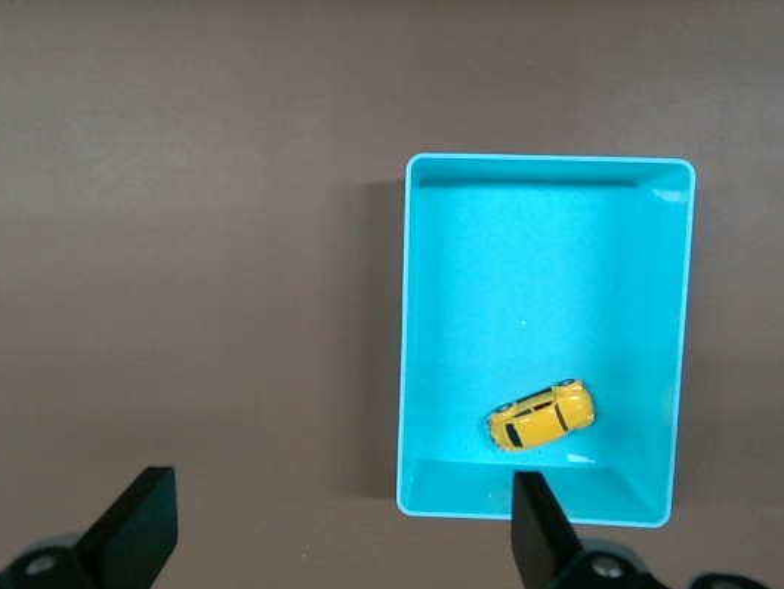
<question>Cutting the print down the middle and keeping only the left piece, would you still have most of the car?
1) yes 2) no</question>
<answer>2) no</answer>
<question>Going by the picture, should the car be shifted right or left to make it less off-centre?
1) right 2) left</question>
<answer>2) left</answer>
